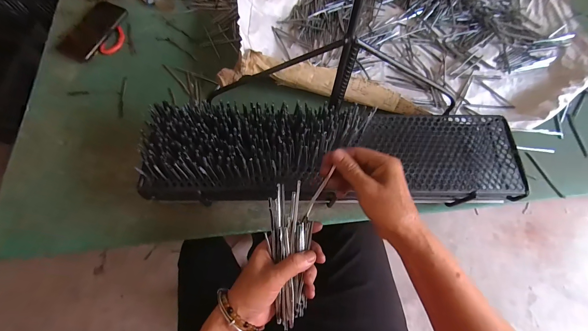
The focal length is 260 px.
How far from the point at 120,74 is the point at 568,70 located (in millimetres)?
966

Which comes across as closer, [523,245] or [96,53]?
[96,53]

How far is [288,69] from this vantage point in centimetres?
52.5

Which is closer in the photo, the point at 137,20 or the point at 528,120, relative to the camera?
the point at 528,120

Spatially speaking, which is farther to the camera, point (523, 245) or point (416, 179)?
point (523, 245)

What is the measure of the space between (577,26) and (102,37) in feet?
3.697

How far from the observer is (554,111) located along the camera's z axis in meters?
0.513

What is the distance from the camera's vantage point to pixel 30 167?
0.485 m

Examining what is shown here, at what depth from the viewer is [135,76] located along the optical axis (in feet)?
1.817

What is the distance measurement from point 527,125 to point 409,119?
0.270 m

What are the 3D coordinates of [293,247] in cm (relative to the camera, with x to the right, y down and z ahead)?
(0.0, 9.9, 31.3)

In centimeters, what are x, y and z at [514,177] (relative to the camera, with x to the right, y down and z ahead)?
(35.5, 1.9, 41.6)

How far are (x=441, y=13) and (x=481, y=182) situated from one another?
0.480 m

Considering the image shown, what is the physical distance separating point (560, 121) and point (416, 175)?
0.422 m

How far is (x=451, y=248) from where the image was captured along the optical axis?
102.5 cm

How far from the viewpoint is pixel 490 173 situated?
416 mm

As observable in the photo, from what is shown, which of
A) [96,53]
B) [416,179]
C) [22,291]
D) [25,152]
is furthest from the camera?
[22,291]

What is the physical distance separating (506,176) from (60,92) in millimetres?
847

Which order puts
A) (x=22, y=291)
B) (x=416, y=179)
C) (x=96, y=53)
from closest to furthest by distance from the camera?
(x=416, y=179)
(x=96, y=53)
(x=22, y=291)

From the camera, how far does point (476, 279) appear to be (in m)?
1.005

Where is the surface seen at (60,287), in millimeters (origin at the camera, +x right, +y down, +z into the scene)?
(-865, 449, 956)

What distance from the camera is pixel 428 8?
25.23 inches

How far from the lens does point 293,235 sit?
0.317 m
